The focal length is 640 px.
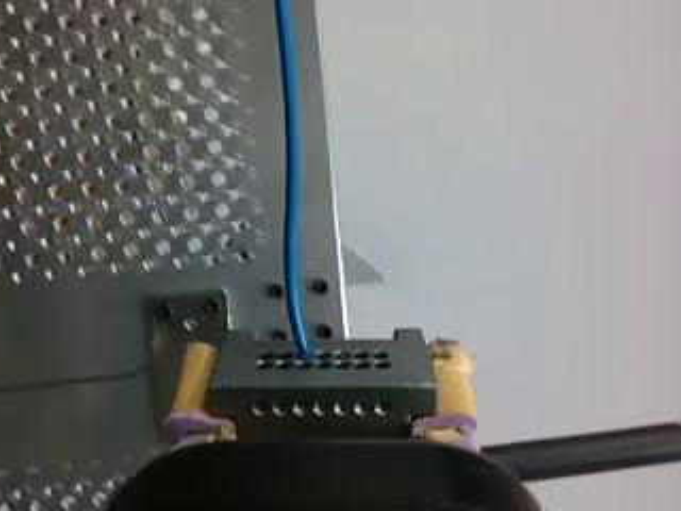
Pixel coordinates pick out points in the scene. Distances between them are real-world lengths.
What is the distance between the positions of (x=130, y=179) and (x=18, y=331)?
0.119 meters

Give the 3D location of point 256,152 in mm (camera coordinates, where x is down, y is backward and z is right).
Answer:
(-67, -414, -54)

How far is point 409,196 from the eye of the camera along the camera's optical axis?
433 millimetres

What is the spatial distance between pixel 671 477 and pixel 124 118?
17.97 inches

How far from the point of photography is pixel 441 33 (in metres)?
0.427

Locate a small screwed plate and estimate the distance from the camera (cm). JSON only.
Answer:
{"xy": [186, 318], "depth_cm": 41.1}

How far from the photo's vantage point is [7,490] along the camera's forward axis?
395 mm

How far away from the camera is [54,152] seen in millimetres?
398

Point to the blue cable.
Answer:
(290, 160)

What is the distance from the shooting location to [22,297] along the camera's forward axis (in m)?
0.399

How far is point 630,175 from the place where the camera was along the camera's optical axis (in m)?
0.452

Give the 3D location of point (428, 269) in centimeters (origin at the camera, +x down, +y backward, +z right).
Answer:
(1.0, -43.9, 6.0)

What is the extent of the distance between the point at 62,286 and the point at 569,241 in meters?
0.339

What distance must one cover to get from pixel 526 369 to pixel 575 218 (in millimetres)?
110

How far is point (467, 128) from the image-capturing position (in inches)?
17.09

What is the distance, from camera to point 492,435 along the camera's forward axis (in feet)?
1.493
